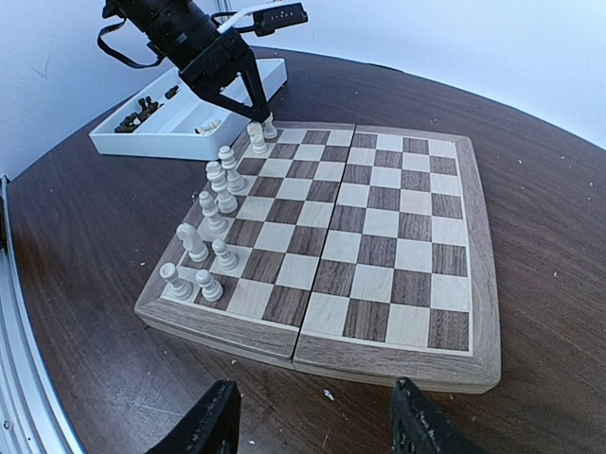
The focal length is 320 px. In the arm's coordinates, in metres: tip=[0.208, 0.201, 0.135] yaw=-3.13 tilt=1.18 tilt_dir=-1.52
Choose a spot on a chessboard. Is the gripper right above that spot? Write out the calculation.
Chessboard: pixel (363, 281)
Where the gripper would land: (332, 436)
Gap right in the image ~ 0.028 m
Gap up in the image ~ 0.108 m
Image right, in the arm's axes = (cos(yaw), sin(yaw)) = (cos(-3.13), sin(-3.13)) = (-1.000, -0.012)
Image up, in the arm's axes = (-sin(yaw), cos(yaw)) = (0.012, -1.000)
Move = gap right * image right + gap up * image up = 0.028 * (-1.000, -0.012) + 0.108 * (0.012, -1.000) = (-0.027, -0.108) m
New position = tip + move = (0.208, 0.201) + (-0.027, -0.108) = (0.181, 0.093) m
Distance to move = sqrt((-0.027)**2 + (-0.108)**2) = 0.111 m
Lined up (within 0.02 m)? 0.111 >= 0.02, so no
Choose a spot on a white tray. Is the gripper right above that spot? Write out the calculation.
White tray: pixel (165, 136)
Where the gripper would land: (332, 436)
Gap right in the image ~ -0.205 m
Gap up in the image ~ 0.338 m
Image right, in the arm's axes = (cos(yaw), sin(yaw)) = (cos(-3.13), sin(-3.13)) = (-1.000, -0.012)
Image up, in the arm's axes = (-sin(yaw), cos(yaw)) = (0.012, -1.000)
Move = gap right * image right + gap up * image up = -0.205 * (-1.000, -0.012) + 0.338 * (0.012, -1.000) = (0.209, -0.336) m
New position = tip + move = (0.208, 0.201) + (0.209, -0.336) = (0.417, -0.135) m
Distance to move = sqrt(0.209**2 + (-0.336)**2) = 0.396 m
Lined up (within 0.02 m)? 0.396 >= 0.02, so no
